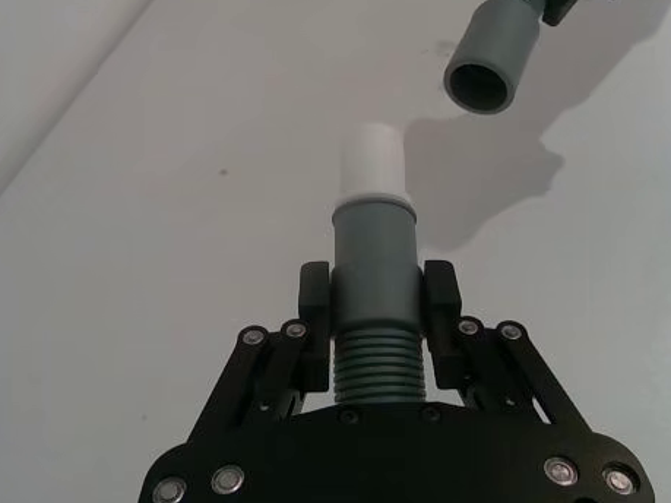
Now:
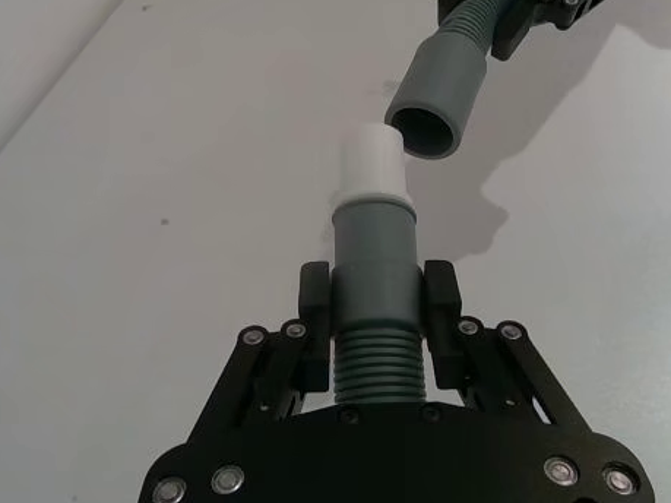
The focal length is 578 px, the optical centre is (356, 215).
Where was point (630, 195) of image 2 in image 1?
out of view
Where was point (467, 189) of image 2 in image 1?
[524, 138]
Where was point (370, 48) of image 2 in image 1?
[430, 2]
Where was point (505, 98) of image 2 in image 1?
[566, 52]
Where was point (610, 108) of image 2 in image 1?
out of view
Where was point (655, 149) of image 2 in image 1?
out of view
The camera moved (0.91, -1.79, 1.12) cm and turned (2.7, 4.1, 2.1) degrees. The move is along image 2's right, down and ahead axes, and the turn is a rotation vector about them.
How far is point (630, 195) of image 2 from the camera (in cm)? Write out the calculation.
Same point in image 1: out of view, so can't triangulate
Depth ≈ 34.6 cm
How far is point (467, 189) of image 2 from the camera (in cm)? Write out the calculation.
Same point in image 1: (524, 138)
Lens distortion: small
With the camera's turn undone = (524, 138) rotated by (-2.7, -4.1, -2.1) degrees = (477, 161)
Parallax in y = 161 - 189 = -28 px
Pixels from centre = 161 - 215 = -54 px
Depth = (focal length × move down - pixels from centre × move ahead) / parallax = (578 × (-1.79) - (-54) × 1.12) / (-28) = (-1034.62 - (-60.48)) / (-28) = -974.14 / (-28) = 34.8 cm
